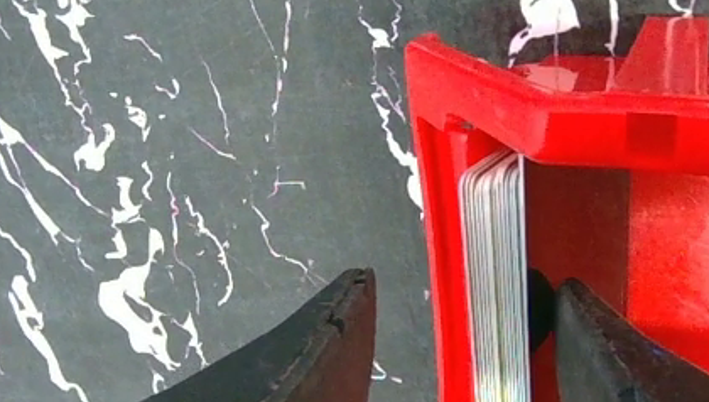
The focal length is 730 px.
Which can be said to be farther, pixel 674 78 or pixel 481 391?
pixel 481 391

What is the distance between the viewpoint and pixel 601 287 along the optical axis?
173 millimetres

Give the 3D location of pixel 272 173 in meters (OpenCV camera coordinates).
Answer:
(-0.024, -0.008, 0.227)

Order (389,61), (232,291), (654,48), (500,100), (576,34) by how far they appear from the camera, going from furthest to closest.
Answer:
(232,291) > (389,61) > (576,34) > (654,48) > (500,100)

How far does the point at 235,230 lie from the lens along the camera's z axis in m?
0.243

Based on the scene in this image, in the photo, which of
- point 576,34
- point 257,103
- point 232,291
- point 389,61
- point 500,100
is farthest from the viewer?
point 232,291

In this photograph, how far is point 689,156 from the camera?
3.73 inches

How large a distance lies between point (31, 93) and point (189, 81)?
63 millimetres

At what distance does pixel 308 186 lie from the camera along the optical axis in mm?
223

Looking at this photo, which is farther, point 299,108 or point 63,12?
point 63,12

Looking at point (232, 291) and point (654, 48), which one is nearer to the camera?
point (654, 48)

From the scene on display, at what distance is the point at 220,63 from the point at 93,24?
0.044 m

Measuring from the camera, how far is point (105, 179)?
10.16 inches

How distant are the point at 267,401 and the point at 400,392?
0.163 meters

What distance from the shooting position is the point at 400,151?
0.205 meters

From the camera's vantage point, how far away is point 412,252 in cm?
21.7

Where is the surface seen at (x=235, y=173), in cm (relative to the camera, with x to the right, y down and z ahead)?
(-3.5, -0.9, 23.3)

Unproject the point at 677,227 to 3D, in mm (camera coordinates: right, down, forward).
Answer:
(82, 7, 176)

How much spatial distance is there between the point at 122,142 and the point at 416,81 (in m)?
0.130

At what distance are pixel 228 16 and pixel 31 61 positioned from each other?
0.255ft

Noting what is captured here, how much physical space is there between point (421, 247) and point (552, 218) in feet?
0.254

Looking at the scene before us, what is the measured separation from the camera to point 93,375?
0.306m

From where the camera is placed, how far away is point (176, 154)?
24.0 cm
